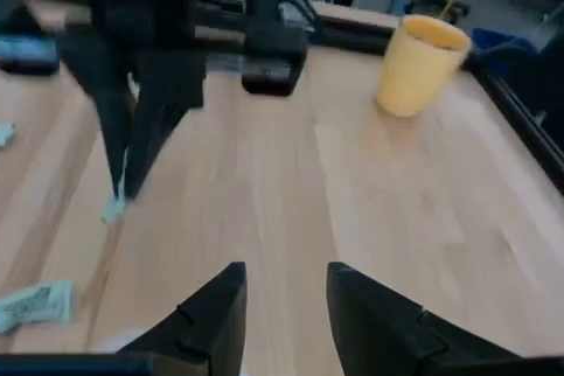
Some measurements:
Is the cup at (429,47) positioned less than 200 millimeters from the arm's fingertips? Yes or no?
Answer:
No
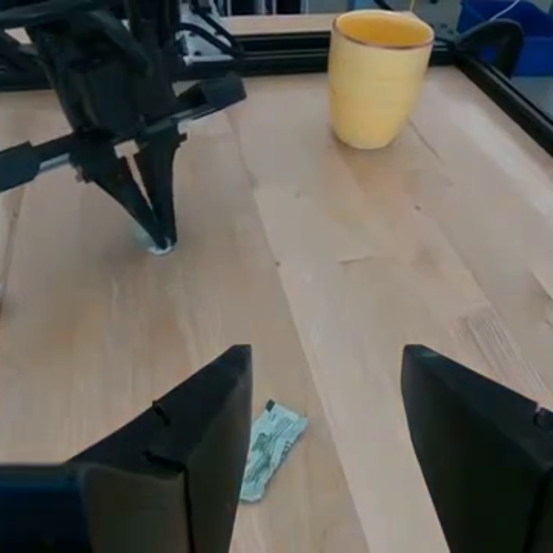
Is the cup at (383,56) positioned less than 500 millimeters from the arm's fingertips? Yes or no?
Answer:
Yes
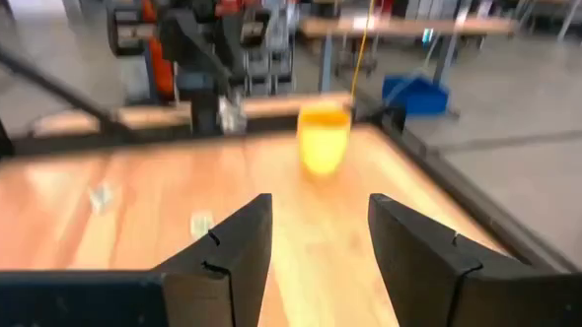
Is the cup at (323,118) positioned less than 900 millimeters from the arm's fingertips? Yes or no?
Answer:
Yes
